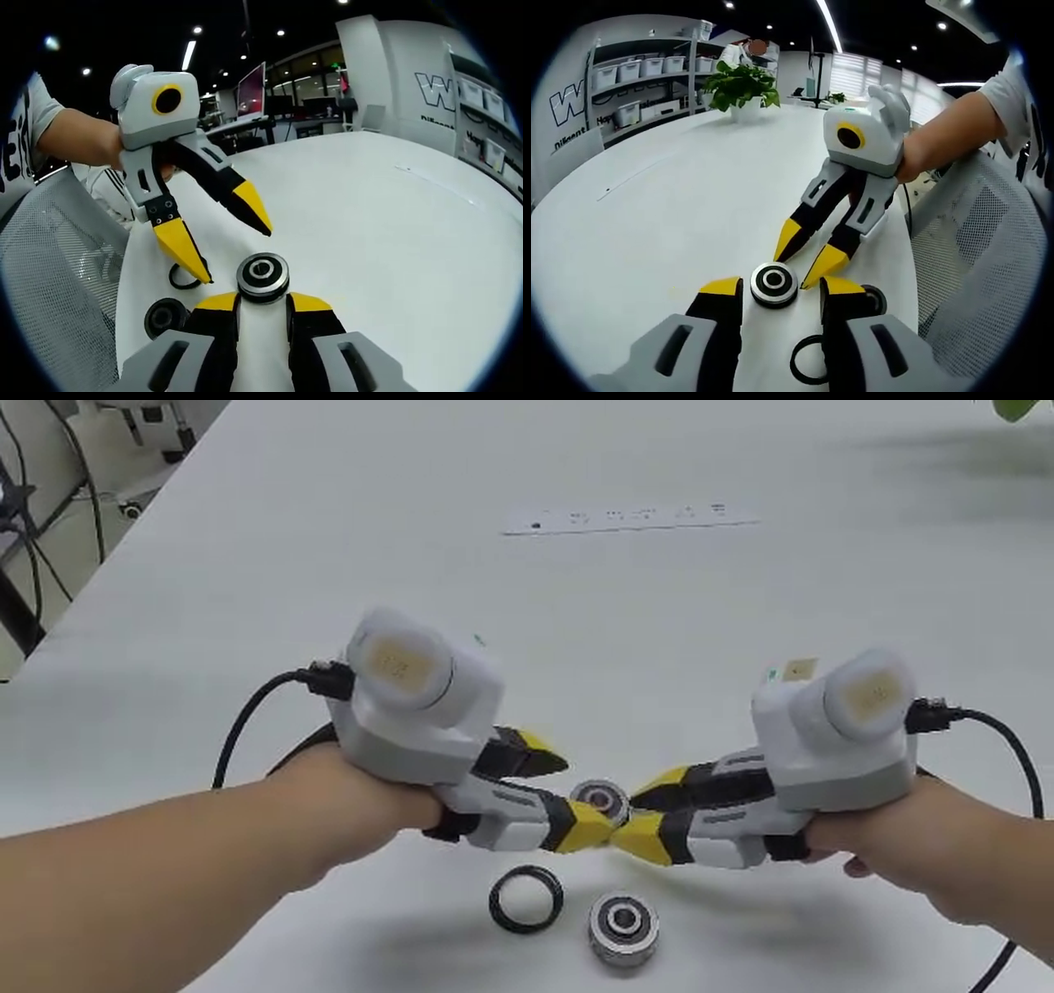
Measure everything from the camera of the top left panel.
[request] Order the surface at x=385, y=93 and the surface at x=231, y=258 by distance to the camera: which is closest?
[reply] surface at x=231, y=258
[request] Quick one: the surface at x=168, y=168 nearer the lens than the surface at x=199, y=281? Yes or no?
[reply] No.
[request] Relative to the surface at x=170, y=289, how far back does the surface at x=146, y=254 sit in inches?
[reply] 1.9
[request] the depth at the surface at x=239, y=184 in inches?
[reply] 5.6
